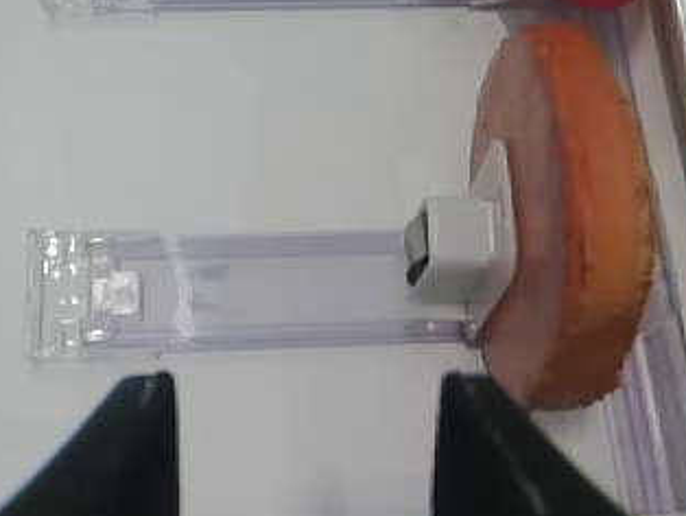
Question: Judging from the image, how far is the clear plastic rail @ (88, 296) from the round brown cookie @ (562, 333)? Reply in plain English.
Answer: The segment joining the clear plastic rail @ (88, 296) and the round brown cookie @ (562, 333) has a length of 141 mm.

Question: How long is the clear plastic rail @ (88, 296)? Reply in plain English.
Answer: Physically, the clear plastic rail @ (88, 296) is about 110 mm in length.

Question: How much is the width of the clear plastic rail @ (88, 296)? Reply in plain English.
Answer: From the image, the width of the clear plastic rail @ (88, 296) is estimated at 33 mm.

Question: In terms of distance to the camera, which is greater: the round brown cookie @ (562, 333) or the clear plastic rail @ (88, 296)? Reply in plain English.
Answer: Of the round brown cookie @ (562, 333) and the clear plastic rail @ (88, 296), the one with the larger depth is the clear plastic rail.

